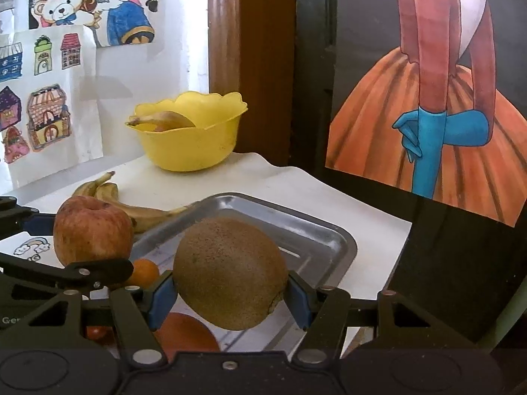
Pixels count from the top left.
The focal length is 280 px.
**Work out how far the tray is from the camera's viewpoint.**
30.4 cm

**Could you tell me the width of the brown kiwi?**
5.4 cm

